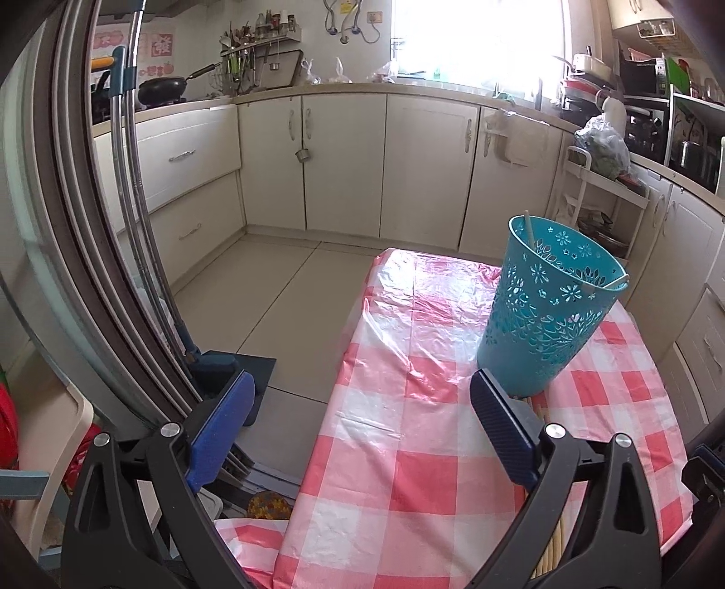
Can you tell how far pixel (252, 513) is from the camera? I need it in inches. Estimated at 16.3 inches.
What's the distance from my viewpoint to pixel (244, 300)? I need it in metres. About 1.054 metres from the camera.
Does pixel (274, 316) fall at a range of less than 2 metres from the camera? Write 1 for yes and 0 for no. 1
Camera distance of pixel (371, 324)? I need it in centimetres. Roughly 33.8 centimetres.
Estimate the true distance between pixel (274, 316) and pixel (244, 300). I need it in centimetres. About 17.6 centimetres, straight-line.
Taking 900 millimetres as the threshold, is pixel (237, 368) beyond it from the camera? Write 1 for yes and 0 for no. 0
